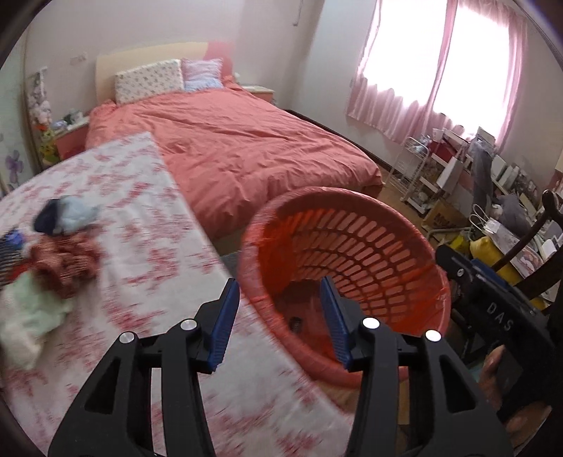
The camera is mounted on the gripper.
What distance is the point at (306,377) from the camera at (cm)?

13.3

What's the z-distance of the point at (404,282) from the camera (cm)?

30.9

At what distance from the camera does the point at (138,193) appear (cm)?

23.5

